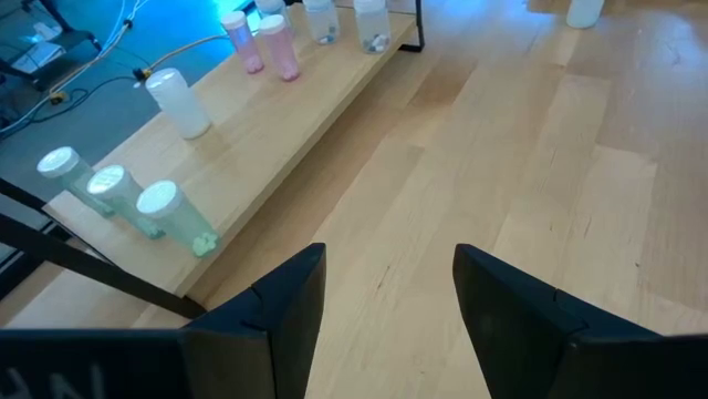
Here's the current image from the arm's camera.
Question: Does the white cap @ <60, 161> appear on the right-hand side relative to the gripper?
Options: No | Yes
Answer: No

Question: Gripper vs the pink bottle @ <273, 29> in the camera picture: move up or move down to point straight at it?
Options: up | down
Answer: up

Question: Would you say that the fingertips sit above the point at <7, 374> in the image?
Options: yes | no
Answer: yes

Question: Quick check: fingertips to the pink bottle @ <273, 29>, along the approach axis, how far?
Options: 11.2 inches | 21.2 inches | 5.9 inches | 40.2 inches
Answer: 11.2 inches

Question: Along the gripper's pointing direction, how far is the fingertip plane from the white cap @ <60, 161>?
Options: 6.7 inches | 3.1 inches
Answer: 6.7 inches

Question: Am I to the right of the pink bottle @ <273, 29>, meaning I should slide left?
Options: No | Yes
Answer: Yes

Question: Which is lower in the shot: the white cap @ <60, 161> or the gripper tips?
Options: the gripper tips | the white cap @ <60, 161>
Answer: the gripper tips

